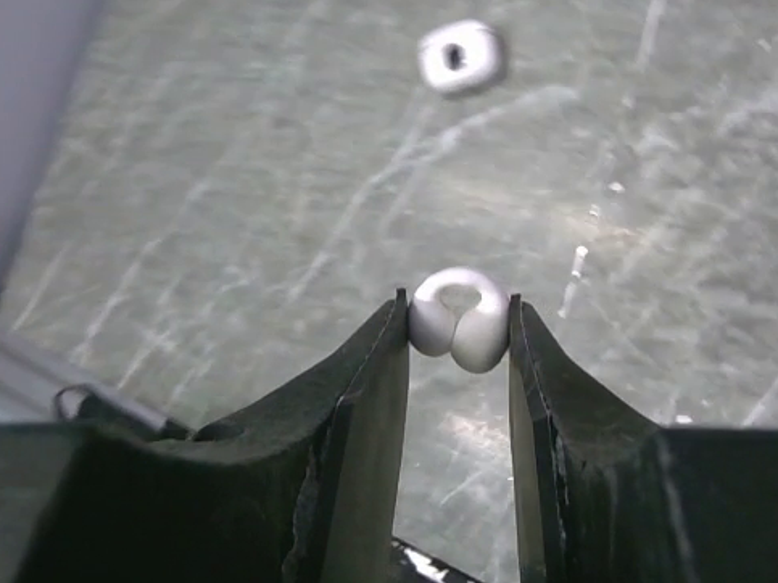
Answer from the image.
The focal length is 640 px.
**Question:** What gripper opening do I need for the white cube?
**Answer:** approx. 0.06 metres

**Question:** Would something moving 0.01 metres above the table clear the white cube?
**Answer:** no

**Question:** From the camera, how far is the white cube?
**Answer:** approx. 0.43 metres

